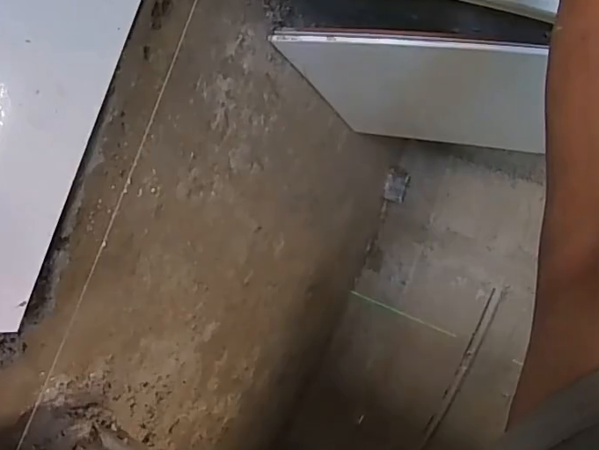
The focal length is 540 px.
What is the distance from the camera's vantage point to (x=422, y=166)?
5.586 ft

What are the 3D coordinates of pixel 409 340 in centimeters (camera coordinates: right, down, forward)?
(36.4, 35.9, 166.2)

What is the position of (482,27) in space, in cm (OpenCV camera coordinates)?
(27.5, -25.3, 70.0)

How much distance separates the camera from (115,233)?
0.572m

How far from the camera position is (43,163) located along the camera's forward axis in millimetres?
376

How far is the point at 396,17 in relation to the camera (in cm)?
74.4

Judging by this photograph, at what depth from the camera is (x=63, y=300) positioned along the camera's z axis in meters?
0.523

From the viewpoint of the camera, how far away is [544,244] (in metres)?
0.256

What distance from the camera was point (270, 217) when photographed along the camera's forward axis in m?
0.947

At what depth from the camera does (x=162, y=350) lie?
0.776m

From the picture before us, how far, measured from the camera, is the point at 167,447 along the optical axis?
0.971 m

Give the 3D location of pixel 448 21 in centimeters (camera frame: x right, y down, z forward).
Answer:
(23.0, -26.8, 71.6)
